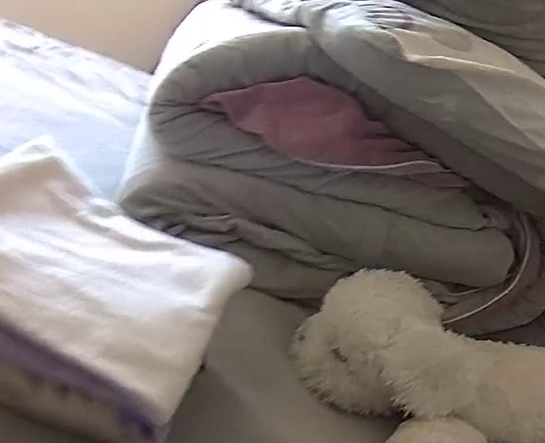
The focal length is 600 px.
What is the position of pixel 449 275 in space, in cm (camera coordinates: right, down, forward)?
(19.8, 5.8, 64.8)

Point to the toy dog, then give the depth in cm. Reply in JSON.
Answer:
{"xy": [469, 371], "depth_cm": 44.8}

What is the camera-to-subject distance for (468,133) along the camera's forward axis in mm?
534

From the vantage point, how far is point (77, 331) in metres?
0.29

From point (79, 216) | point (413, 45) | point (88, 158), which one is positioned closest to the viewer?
point (79, 216)

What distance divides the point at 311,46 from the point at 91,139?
39.9 cm

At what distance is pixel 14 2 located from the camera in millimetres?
2232

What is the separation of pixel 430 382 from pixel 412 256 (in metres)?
0.21

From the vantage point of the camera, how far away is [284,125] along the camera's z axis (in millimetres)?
574

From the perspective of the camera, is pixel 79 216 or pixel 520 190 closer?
pixel 79 216

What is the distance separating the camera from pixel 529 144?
533 millimetres

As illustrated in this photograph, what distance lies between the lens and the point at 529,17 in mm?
597

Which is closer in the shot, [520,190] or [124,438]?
[124,438]

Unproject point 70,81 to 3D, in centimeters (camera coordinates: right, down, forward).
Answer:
(-38.5, -27.2, 106.8)

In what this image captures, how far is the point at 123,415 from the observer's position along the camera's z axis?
0.967ft

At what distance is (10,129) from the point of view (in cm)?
73.1

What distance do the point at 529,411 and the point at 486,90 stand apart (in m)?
0.28

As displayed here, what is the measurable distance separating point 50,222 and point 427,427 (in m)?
0.31
